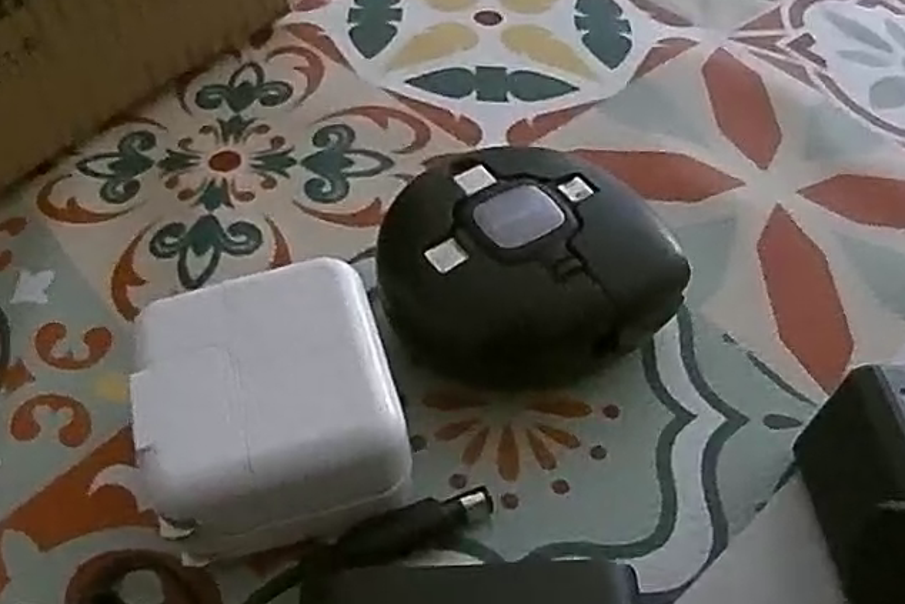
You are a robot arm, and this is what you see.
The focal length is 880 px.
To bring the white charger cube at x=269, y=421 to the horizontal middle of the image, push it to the right.
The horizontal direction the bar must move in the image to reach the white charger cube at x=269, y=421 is left.
